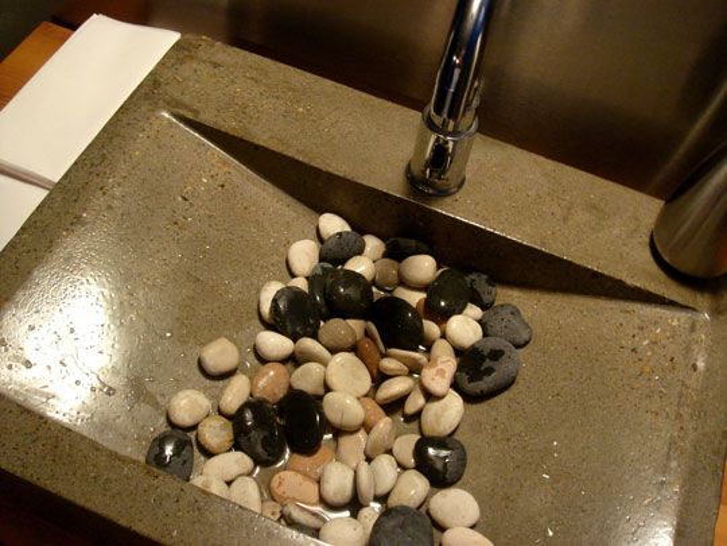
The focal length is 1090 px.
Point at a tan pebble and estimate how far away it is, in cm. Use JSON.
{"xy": [311, 463], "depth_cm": 83.5}
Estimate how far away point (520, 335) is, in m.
0.902
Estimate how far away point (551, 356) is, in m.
0.906
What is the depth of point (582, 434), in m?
0.859
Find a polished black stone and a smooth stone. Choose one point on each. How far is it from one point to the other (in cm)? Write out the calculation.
Polished black stone: pixel (259, 432), depth ≈ 82.5 cm
Smooth stone: pixel (488, 367), depth ≈ 87.0 cm
Gap across the image ≈ 18.5 cm
Depth gap = 87.0 − 82.5 = 4.5 cm
Straight-line distance = √(gap across the image² + depth gap²) = √(18.5² + 4.5²) = 19.0 cm
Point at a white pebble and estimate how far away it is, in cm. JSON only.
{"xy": [454, 508], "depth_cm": 82.0}
